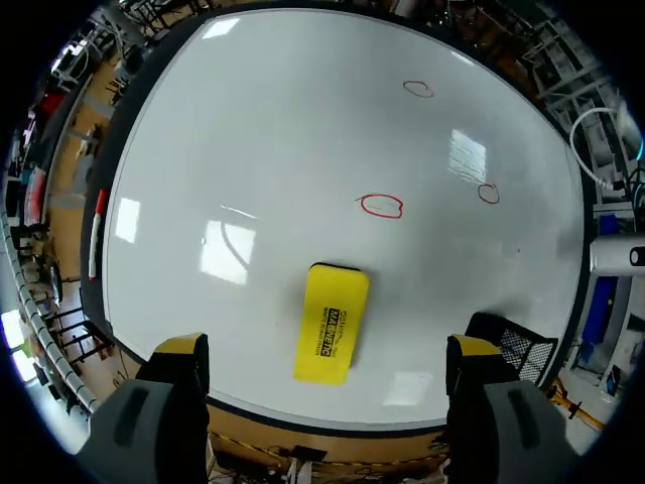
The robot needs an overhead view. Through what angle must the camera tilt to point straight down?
0°

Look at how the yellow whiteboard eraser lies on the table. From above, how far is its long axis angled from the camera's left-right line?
81°

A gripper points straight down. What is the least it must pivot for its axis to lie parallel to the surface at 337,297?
87°

